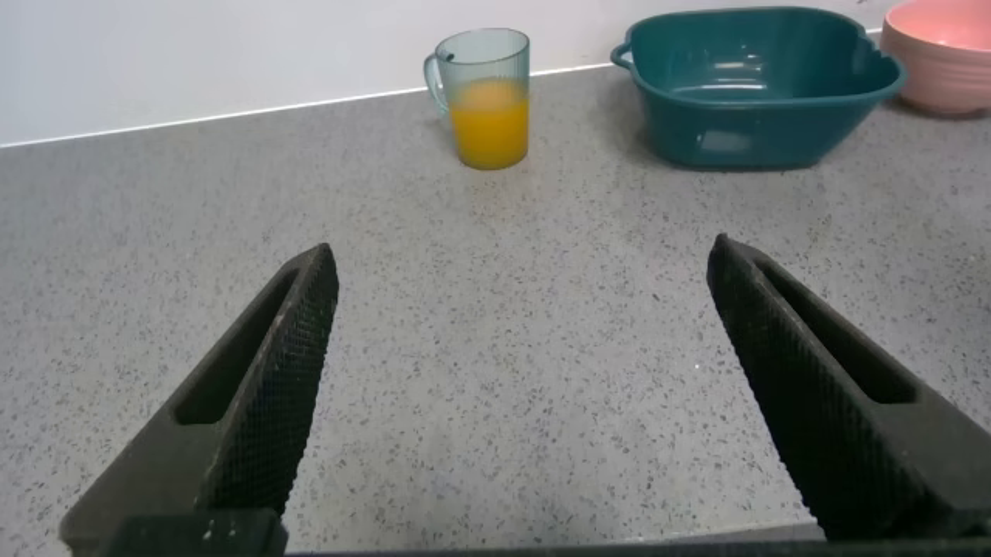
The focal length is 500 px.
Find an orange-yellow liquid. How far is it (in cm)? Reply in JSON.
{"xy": [490, 107], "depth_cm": 44.2}
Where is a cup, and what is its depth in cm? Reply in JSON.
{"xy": [480, 47], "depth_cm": 47.6}
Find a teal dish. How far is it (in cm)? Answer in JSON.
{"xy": [762, 79], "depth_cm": 52.6}
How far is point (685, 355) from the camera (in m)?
0.314
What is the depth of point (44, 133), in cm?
65.5
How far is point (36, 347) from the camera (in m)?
0.380
